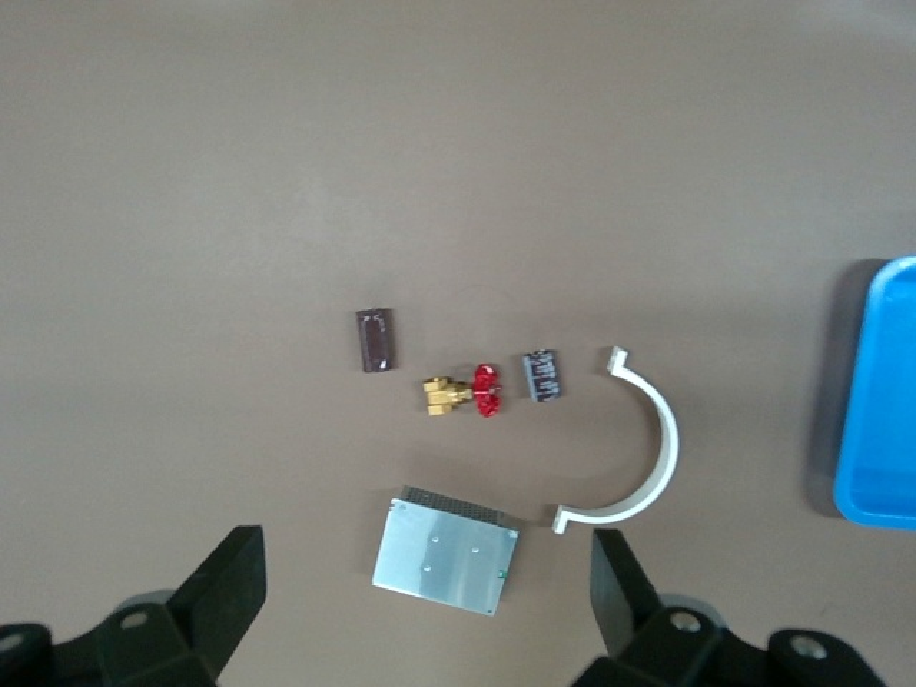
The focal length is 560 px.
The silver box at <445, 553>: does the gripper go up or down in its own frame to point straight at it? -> down
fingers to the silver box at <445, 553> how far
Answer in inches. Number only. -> 16.4
